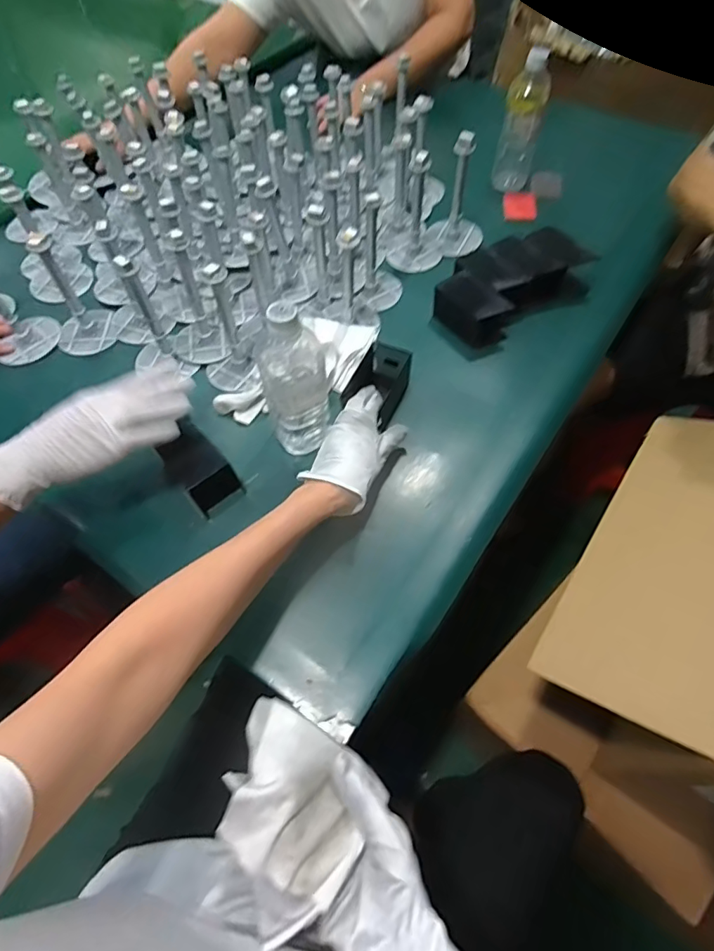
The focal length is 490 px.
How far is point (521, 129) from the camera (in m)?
0.797
